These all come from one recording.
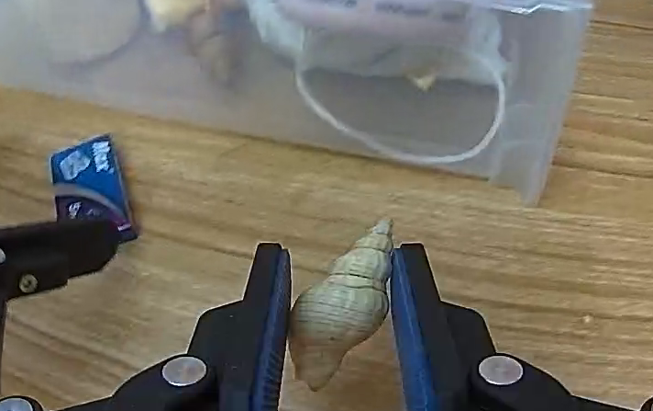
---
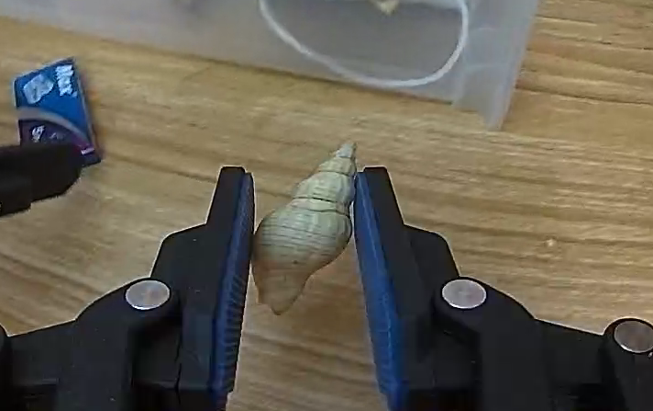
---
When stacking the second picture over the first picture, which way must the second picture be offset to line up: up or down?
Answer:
down
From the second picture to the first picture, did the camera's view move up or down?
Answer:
up
